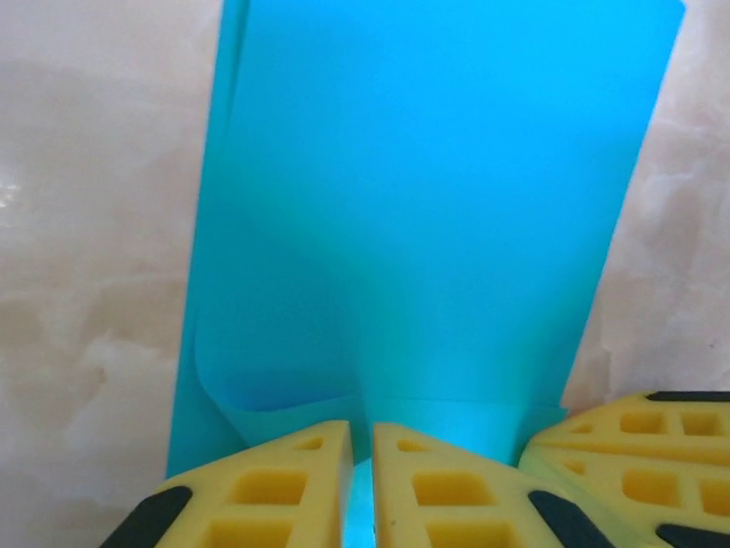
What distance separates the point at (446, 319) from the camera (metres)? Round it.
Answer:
about 0.10 metres
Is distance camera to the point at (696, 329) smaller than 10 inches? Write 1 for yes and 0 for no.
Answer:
1
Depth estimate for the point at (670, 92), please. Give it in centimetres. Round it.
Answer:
about 12 centimetres
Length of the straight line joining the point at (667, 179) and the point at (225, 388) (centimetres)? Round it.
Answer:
about 12 centimetres
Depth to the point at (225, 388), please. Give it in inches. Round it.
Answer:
about 3 inches
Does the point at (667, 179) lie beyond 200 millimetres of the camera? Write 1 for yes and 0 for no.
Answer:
0
